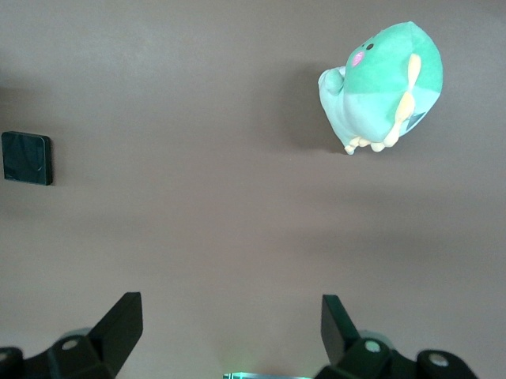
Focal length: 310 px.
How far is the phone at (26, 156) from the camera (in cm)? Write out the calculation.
Actual size ≈ 8.4 cm
Endpoints: (26, 133), (26, 181)
Apparent size = 181 − 133 = 48 px
Distance from the camera = focal length × actual size ÷ apparent size = 310 × 8.4 ÷ 48 = 54.2 cm
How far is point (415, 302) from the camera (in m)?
0.582
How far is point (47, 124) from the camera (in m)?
0.510
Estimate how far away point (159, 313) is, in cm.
60.2
